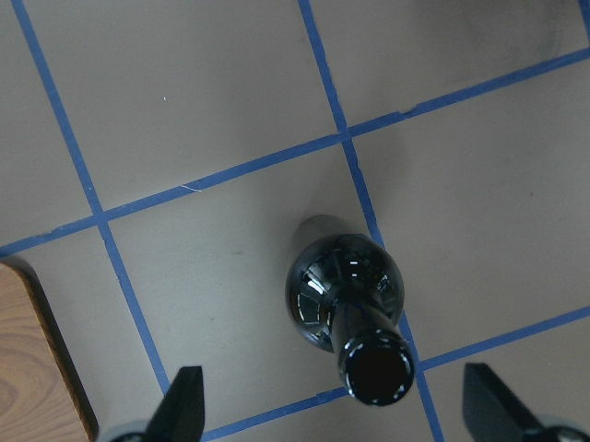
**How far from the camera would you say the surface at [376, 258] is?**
Roughly 24.9 cm.

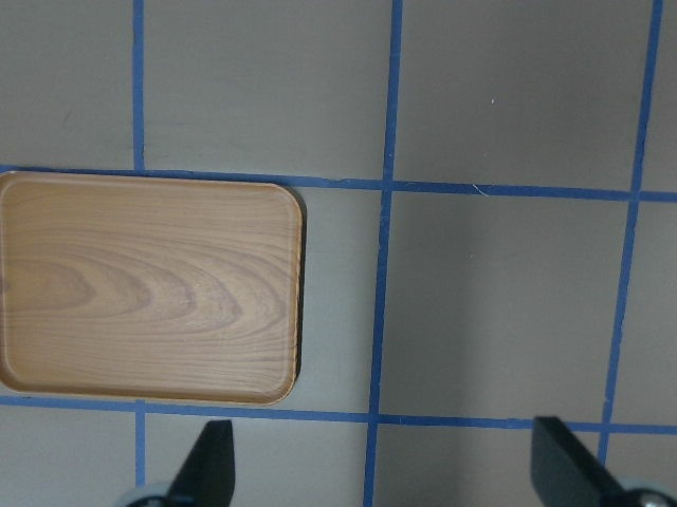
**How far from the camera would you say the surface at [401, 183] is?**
Roughly 48.2 cm.

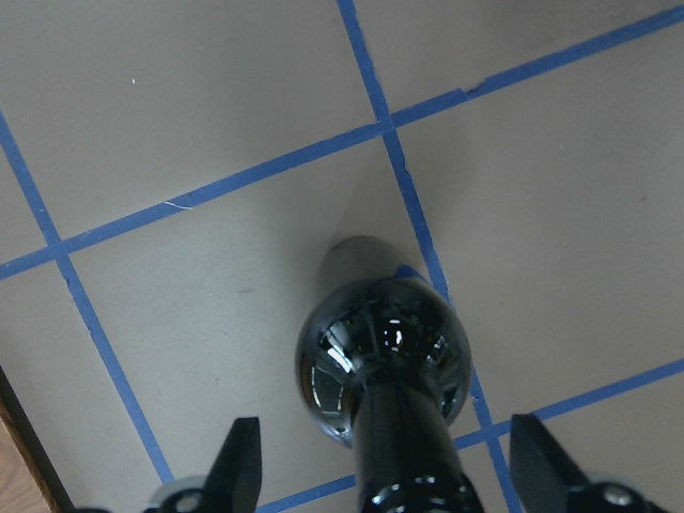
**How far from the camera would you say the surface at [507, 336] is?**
Roughly 36.1 cm.

